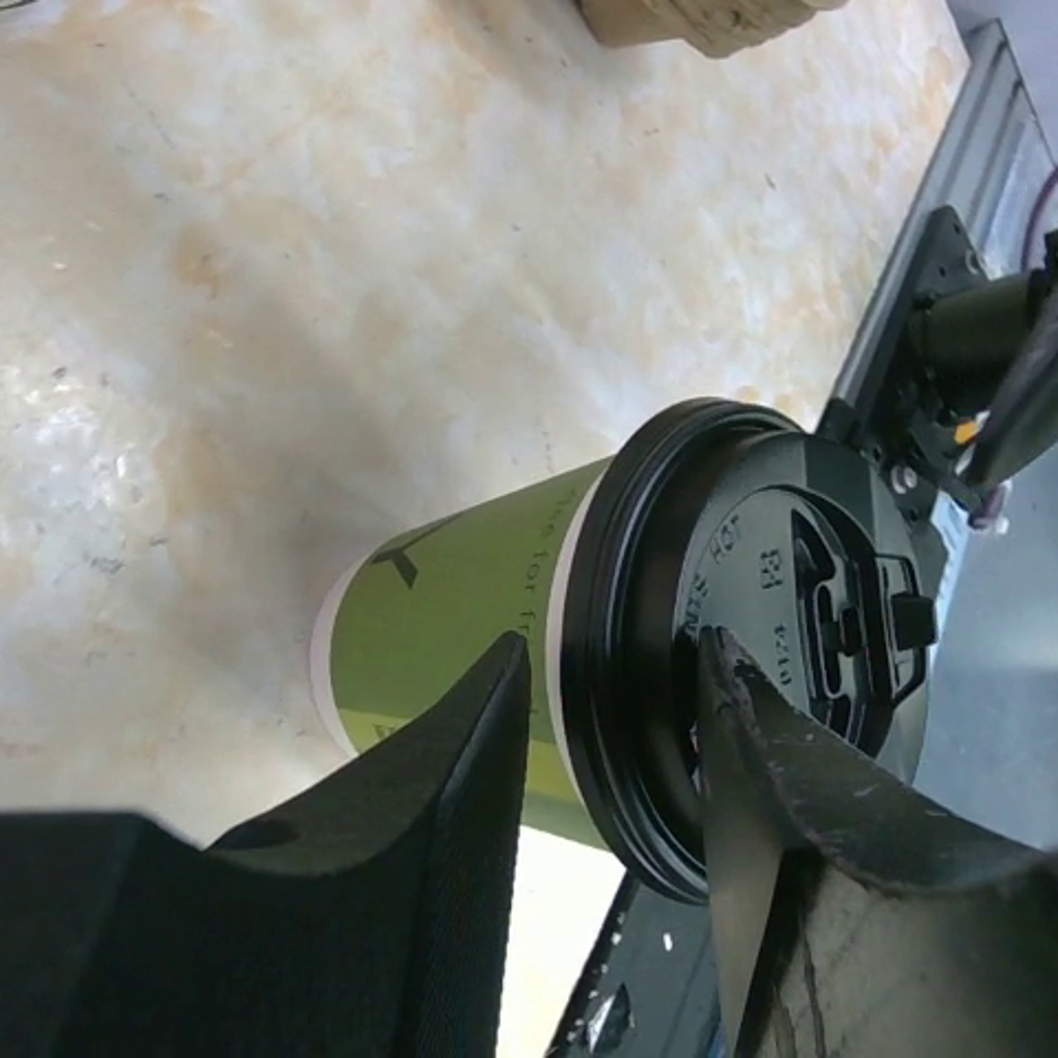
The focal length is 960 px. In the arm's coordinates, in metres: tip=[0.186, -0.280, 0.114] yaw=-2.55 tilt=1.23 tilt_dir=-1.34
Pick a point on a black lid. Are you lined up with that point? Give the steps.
Black lid: at (748, 538)
Where the gripper would land if lowered straight down: (610, 652)
Error right in the image ≈ 0.022 m
Error up in the image ≈ 0.020 m
Image right, in the arm's axes = (cos(yaw), sin(yaw)) = (cos(-2.55), sin(-2.55)) = (-0.830, -0.558)
Image up, in the arm's axes = (-sin(yaw), cos(yaw)) = (0.558, -0.830)
Move = error right × image right + error up × image up = 0.022 × (-0.830, -0.558) + 0.020 × (0.558, -0.830) = (-0.007, -0.029) m
Target = tip + move = (0.186, -0.280) + (-0.007, -0.029) = (0.179, -0.309) m
Distance to move = √((-0.007)² + (-0.029)²) = 0.030 m
Lined up (within 0.02 m)? 0.030 ≥ 0.02, so no
